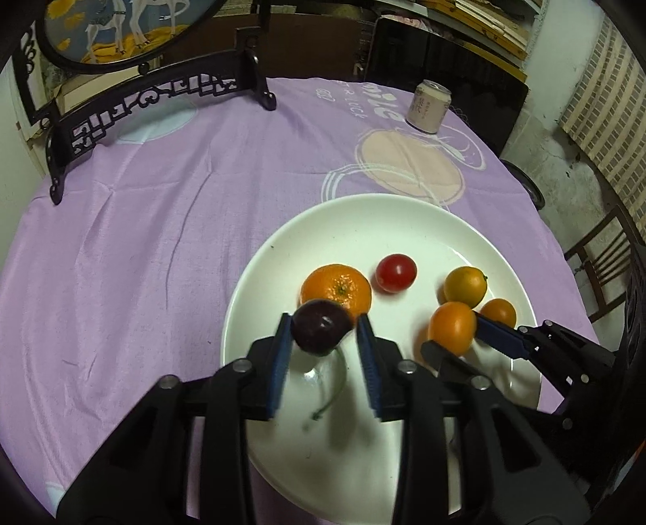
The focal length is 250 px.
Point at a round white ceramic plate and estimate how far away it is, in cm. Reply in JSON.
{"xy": [335, 465], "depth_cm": 11.3}
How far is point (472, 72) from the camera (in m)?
1.05
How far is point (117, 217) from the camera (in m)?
0.19
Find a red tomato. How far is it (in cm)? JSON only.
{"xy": [395, 274], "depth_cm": 16.9}
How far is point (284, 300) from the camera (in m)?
0.16
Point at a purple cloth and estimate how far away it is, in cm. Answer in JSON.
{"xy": [117, 285], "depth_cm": 15.3}
